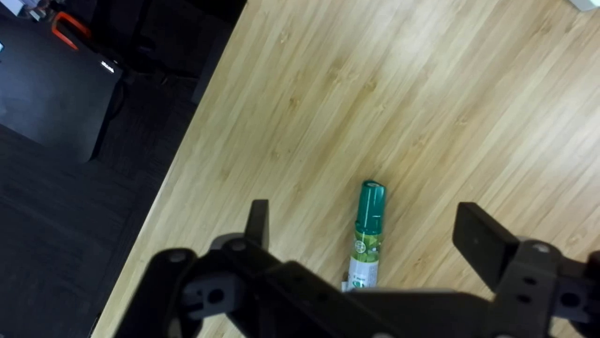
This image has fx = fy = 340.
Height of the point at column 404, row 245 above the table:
0.0 inches.
